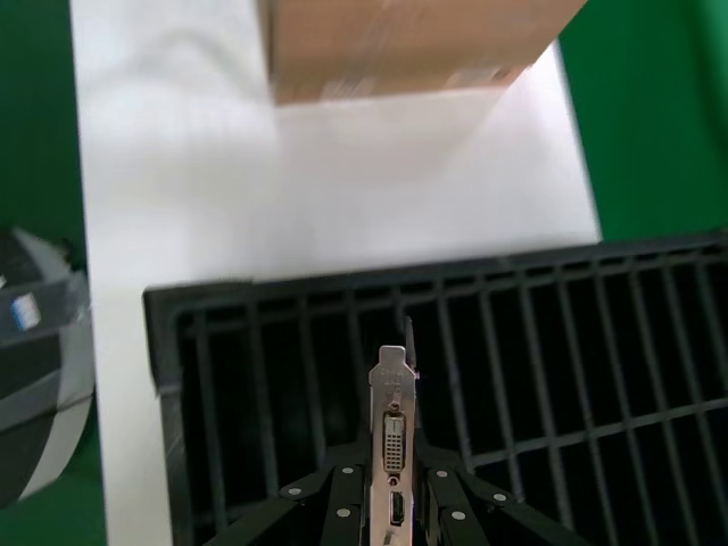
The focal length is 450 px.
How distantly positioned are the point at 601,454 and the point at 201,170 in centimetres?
48.2

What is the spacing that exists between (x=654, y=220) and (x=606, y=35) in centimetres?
37.3

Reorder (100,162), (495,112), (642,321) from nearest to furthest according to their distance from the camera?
(642,321)
(100,162)
(495,112)

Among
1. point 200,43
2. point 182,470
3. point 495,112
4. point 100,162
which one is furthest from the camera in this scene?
point 495,112

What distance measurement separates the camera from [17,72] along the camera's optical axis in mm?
1017

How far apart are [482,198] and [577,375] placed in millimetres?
240

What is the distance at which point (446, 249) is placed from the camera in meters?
0.52

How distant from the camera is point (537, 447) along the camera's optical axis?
1.224 feet

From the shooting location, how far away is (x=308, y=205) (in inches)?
19.53

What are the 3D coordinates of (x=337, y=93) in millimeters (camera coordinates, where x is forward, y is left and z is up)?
(503, 33, 206)

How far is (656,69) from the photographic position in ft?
2.52

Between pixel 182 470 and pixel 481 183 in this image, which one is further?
pixel 481 183

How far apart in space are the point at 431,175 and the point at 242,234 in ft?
0.75

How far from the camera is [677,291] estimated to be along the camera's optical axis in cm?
43.5

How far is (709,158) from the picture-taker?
70.3 centimetres

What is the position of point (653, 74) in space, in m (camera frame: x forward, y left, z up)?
(0.774, -0.505, 0.354)

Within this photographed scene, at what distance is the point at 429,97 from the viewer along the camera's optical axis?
0.55 metres

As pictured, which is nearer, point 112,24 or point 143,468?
point 143,468

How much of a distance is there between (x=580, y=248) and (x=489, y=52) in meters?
0.24

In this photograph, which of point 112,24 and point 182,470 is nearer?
point 182,470

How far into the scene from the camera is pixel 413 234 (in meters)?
0.52

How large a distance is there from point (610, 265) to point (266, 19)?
0.40 metres

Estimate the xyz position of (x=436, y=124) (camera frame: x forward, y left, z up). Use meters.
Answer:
(0.541, -0.085, 0.184)
